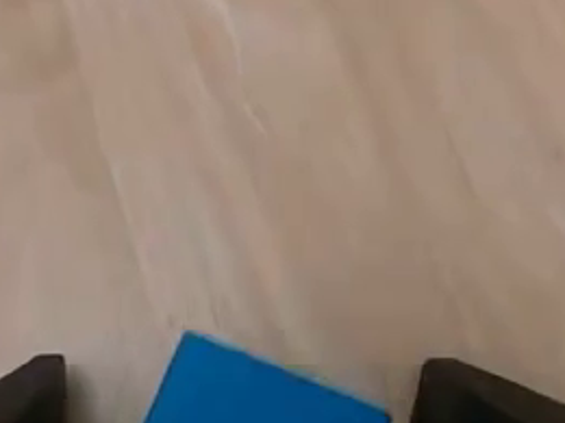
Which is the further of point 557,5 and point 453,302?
point 557,5

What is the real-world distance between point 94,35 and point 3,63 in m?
0.02

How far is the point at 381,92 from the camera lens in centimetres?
12.3

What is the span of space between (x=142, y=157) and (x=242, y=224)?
20mm

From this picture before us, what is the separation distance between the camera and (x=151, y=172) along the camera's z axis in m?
0.11

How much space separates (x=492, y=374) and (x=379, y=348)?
0.056 ft

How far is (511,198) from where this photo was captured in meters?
0.12

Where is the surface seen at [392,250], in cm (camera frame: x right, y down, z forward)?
(1.7, 0.6, 11.3)

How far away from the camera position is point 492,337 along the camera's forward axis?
4.28 inches

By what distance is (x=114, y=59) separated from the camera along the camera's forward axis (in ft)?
0.40

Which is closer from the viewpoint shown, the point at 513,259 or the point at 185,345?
the point at 185,345

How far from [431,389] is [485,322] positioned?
0.54 inches

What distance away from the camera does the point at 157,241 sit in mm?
109

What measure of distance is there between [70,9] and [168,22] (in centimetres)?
1.8

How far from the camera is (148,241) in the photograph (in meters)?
0.11

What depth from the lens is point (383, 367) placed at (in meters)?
0.10

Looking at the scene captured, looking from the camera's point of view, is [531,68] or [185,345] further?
[531,68]

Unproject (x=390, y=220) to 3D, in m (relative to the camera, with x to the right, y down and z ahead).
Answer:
(0.016, 0.002, 0.114)

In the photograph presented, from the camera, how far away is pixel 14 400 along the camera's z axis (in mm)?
80

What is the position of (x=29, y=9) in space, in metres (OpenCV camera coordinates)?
(-0.045, -0.036, 0.123)

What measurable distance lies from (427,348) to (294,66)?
0.05 m
